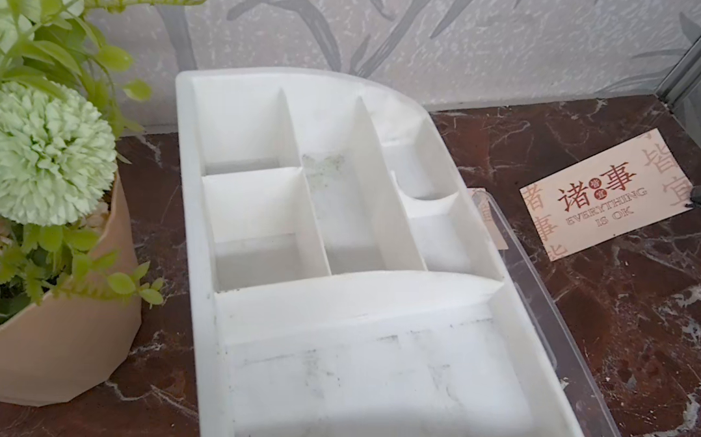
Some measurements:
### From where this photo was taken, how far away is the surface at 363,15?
approximately 0.587 m

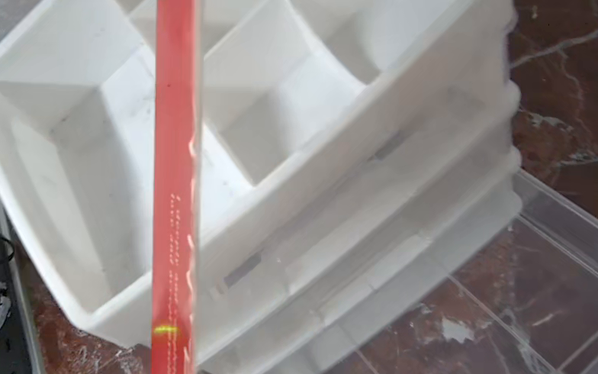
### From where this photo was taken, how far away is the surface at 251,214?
approximately 0.222 m

